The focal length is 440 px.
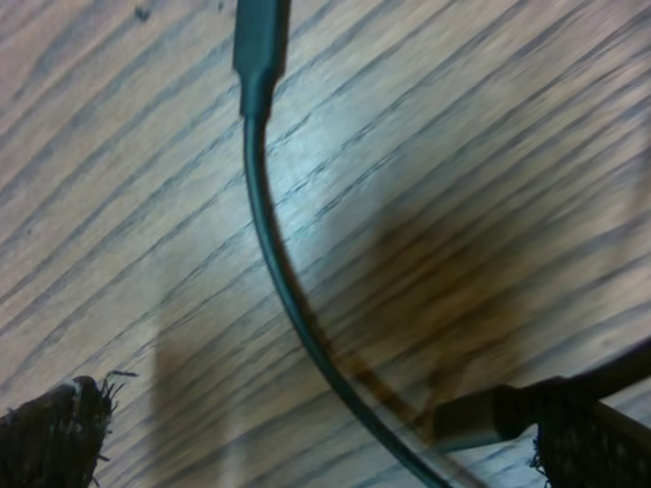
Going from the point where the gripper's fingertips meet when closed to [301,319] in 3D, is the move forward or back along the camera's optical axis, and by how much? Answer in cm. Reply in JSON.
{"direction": "forward", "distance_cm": 2.4}

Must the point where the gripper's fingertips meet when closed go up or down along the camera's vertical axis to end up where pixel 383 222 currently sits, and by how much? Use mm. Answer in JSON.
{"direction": "up", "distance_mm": 40}

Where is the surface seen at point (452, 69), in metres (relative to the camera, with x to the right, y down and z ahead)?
(0.033, -0.045, 0.112)

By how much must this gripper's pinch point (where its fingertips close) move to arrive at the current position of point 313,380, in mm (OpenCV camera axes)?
(-4, 3, 25)

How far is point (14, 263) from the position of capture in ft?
0.421

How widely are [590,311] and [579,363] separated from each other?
0.046 feet

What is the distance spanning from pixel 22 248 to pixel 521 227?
14.0 cm

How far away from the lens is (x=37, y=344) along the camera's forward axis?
129mm

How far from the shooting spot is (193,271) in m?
0.122

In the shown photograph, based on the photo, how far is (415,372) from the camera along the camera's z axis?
0.385 ft

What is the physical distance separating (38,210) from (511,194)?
0.431 ft

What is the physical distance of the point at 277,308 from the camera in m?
0.120

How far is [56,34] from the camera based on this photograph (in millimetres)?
123

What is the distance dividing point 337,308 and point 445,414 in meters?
0.039

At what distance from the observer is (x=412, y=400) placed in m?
0.118

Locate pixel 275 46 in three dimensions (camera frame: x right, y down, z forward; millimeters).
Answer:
(-13, -51, 114)

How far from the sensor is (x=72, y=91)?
123 millimetres

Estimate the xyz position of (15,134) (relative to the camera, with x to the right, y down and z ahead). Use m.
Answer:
(-0.089, -0.031, 0.126)

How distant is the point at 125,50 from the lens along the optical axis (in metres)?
0.121

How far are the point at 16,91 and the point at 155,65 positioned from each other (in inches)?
1.66

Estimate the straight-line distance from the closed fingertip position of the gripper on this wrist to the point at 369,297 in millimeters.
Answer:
32
